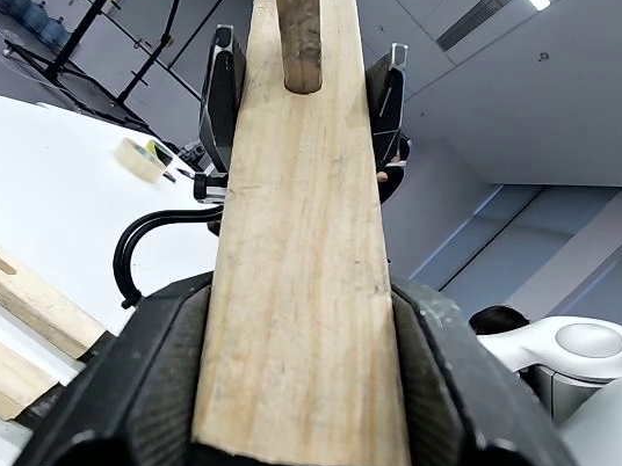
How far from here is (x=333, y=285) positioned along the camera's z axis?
0.275 ft

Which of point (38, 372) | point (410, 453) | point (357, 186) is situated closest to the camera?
point (410, 453)

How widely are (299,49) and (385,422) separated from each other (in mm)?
109

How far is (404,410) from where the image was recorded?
6.7 cm

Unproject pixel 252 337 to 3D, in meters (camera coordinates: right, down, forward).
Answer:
(-0.013, 0.023, 0.075)

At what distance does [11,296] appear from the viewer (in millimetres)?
295

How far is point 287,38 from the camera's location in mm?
115

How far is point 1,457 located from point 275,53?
0.924 ft

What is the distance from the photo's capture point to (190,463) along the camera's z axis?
0.061 m

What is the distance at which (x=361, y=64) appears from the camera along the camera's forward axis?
0.139 meters

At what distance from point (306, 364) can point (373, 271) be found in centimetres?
2.8

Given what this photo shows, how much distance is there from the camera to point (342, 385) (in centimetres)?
7.0

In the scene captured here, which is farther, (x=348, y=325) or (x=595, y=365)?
(x=595, y=365)

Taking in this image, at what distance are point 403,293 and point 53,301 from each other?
355 mm

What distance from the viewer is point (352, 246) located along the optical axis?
0.296 ft

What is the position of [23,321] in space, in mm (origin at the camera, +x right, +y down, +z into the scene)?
(-249, 77, 299)

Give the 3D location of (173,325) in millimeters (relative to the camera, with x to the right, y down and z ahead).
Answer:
(-27, 18, 66)

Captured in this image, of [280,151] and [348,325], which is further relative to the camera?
[280,151]

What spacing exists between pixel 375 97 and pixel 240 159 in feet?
0.214

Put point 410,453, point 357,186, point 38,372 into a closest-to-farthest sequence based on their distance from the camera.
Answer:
point 410,453 → point 357,186 → point 38,372

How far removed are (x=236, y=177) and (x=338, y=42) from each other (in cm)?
7.5

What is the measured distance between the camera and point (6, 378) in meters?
0.229

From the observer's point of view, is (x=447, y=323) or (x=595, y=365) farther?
(x=595, y=365)
